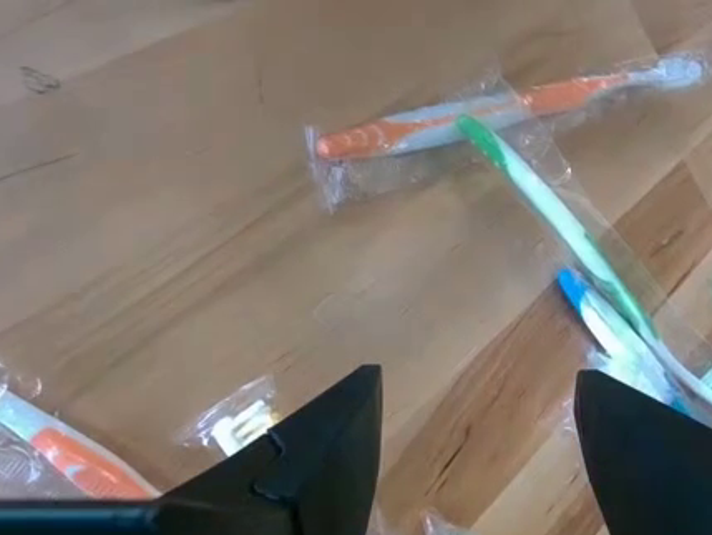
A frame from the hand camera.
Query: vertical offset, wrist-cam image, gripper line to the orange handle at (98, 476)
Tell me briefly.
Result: Looks like 3cm down.
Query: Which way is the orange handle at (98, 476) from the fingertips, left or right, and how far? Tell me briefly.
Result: Approximately 9cm to the left.
